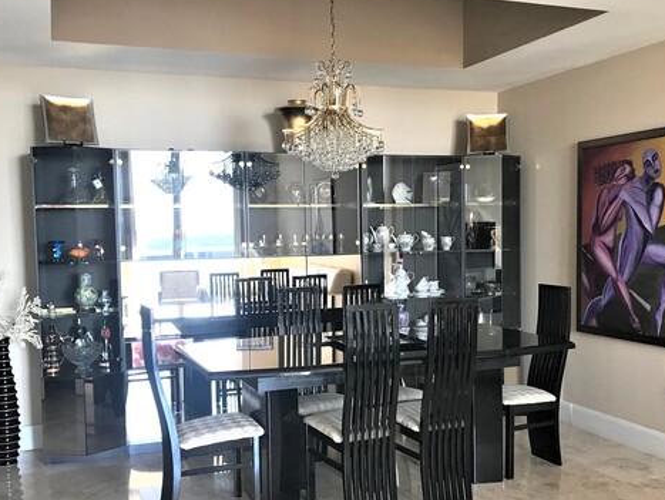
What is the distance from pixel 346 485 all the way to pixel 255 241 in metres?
2.38

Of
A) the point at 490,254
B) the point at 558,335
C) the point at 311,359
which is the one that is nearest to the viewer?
the point at 311,359

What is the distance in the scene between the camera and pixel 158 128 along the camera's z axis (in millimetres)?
5567

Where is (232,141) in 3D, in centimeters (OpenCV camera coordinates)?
(-75, -82, 576)

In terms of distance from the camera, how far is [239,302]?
5410mm

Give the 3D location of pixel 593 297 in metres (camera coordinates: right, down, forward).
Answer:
(1.84, 0.33, 5.26)

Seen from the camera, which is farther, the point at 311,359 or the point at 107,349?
the point at 107,349

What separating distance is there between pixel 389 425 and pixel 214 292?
7.24 feet

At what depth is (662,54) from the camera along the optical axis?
15.5 ft

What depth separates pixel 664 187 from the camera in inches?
184

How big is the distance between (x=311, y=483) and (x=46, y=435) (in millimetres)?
1967

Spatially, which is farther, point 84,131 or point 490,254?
point 490,254

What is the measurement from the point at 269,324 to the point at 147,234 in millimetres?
1070

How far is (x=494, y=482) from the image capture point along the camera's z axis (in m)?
4.29

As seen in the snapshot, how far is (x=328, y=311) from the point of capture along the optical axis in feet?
18.6

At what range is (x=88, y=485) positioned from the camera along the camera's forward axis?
14.6 ft

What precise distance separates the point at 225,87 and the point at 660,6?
308cm

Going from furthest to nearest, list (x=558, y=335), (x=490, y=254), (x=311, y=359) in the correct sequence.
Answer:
(x=490, y=254) > (x=558, y=335) > (x=311, y=359)

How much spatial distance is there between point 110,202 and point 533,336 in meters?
2.94

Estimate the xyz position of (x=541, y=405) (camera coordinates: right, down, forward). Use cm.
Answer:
(126, 93, 446)

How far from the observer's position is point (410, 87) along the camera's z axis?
20.5ft

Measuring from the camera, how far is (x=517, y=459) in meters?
4.72
